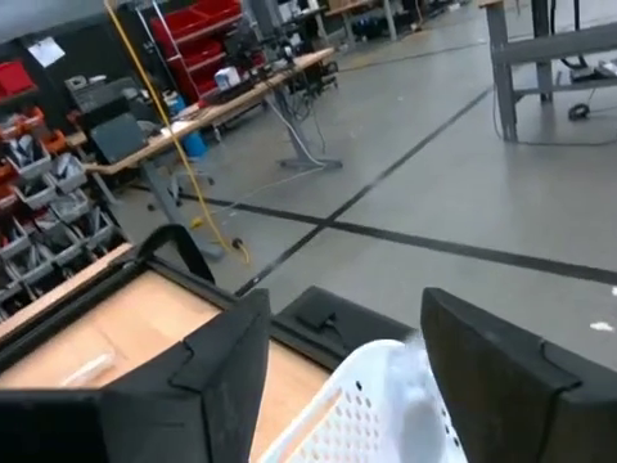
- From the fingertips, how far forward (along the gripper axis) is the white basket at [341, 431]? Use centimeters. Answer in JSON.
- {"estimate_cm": 10.3}
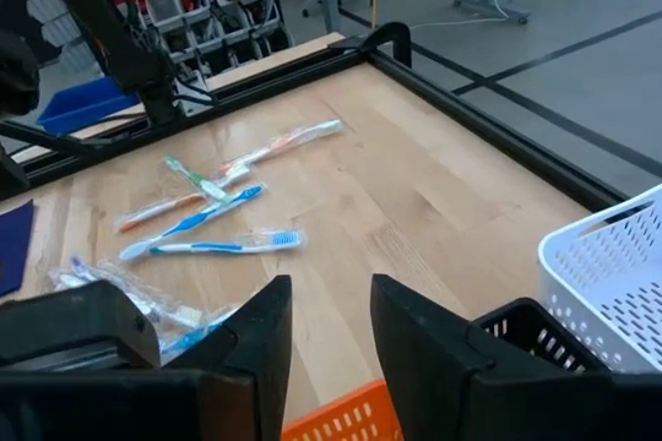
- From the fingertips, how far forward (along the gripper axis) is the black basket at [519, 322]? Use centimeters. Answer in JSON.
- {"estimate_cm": 12.8}
